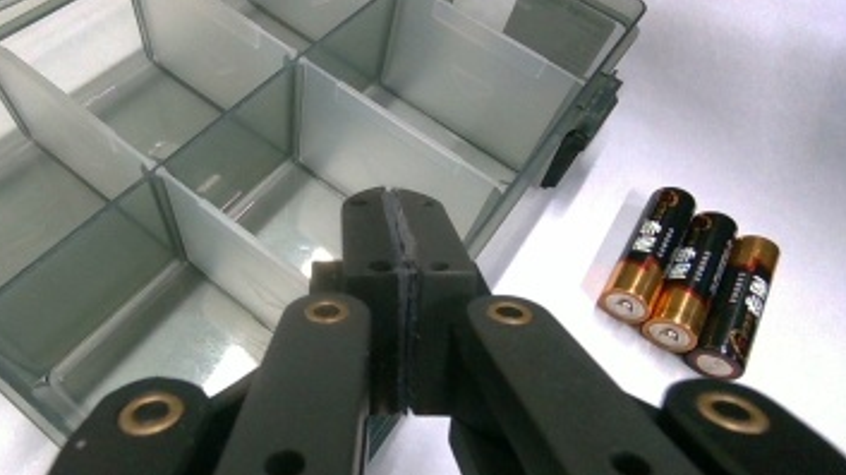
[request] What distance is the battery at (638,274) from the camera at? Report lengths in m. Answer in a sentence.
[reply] The camera is separated from the battery at (638,274) by 0.152m.
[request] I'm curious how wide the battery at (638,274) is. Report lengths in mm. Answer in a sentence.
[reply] In reality, the battery at (638,274) is 12mm wide.
